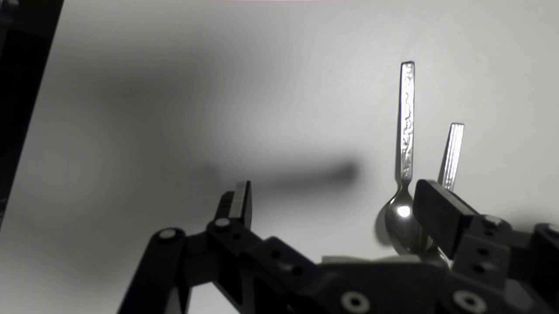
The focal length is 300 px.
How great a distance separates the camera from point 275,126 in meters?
0.194

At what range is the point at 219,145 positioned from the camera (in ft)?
0.638

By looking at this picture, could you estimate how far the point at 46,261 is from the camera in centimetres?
20.8

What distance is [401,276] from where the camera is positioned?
85mm

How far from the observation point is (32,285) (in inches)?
8.33

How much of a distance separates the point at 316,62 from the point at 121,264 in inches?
7.57

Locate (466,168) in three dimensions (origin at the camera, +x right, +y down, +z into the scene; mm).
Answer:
(133, 9, 207)

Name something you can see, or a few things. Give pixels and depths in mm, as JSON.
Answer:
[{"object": "shorter spoon", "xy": [453, 152], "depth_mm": 203}, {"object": "longer spoon", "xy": [406, 122], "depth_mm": 197}]

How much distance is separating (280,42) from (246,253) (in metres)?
0.135

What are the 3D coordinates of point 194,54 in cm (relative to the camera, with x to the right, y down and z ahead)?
(-4.9, -6.2, 18.1)

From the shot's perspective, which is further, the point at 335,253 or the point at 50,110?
the point at 335,253

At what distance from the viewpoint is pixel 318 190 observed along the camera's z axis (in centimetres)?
20.5

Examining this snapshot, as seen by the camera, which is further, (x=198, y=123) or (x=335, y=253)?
(x=335, y=253)

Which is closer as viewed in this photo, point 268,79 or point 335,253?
point 268,79

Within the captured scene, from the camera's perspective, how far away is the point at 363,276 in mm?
85

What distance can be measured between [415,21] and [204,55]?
130 millimetres

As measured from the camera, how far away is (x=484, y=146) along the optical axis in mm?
204
